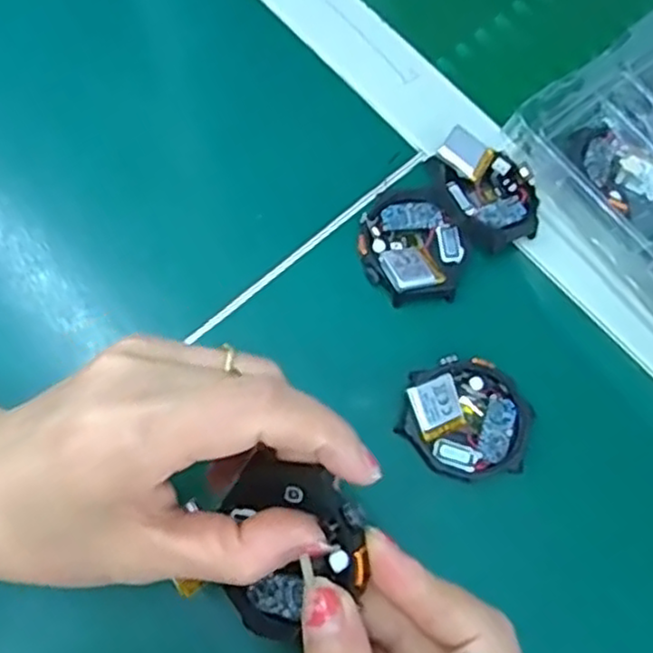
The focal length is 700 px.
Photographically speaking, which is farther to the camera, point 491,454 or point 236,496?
point 491,454

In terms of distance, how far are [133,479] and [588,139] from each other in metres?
0.266

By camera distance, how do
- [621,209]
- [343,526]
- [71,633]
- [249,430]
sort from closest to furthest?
[249,430] → [343,526] → [71,633] → [621,209]

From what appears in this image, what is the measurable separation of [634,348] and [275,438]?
20.9cm

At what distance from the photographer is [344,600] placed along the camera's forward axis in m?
0.190

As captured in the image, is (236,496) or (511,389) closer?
(236,496)

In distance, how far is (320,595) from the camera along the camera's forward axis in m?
0.190

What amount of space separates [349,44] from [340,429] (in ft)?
0.796

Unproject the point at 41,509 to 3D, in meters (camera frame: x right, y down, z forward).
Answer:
(-0.072, 0.046, 0.178)

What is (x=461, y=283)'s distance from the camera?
1.047 feet

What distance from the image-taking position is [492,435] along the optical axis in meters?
0.293

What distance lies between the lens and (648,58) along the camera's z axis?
1.130 feet

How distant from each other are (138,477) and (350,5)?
291 mm

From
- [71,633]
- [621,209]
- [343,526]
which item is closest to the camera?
[343,526]

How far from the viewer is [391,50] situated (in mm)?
358

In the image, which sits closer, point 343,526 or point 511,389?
point 343,526

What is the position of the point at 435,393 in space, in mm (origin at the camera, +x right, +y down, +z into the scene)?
(44, 27, 288)

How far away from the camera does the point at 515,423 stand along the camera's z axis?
29.4 centimetres

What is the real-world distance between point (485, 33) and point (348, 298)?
17.3 centimetres

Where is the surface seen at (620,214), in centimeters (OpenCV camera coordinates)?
(13.3, -5.1, 31.9)

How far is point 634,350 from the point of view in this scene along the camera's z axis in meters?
0.317

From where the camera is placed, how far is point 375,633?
0.660 feet
